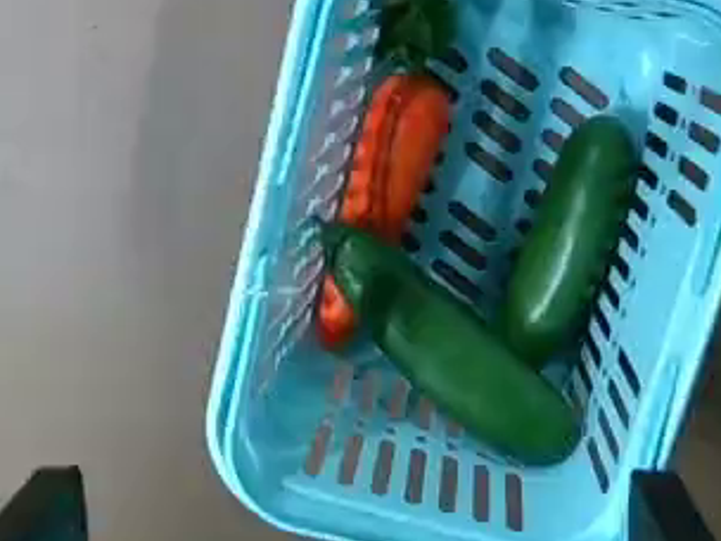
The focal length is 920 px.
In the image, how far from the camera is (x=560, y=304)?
49.4 cm

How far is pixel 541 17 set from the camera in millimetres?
489

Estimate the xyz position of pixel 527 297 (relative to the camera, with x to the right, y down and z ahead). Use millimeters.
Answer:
(91, 14, 499)

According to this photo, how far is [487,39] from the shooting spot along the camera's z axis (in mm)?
497

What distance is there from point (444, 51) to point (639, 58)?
0.107 m

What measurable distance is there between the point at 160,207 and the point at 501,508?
0.261 metres

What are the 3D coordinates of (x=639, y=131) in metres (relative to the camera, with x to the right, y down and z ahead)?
(0.152, -0.075, 0.487)

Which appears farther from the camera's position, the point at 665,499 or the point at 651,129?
the point at 651,129

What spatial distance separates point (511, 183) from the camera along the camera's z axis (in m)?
0.522

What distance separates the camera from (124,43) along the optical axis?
1.724 ft

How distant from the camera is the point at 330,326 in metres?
0.537

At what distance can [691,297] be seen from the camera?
38.6 cm

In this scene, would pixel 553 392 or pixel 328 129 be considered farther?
pixel 553 392

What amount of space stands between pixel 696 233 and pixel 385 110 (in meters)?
0.174

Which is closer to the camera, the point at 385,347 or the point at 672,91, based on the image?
the point at 672,91

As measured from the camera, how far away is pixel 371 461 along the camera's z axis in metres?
0.470

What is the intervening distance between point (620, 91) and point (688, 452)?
8.92 inches

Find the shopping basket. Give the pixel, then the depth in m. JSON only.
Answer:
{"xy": [696, 293], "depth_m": 0.383}
